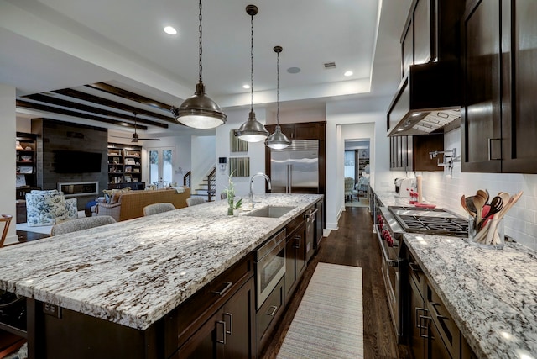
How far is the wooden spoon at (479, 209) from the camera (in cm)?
140.5
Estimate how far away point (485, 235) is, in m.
1.385
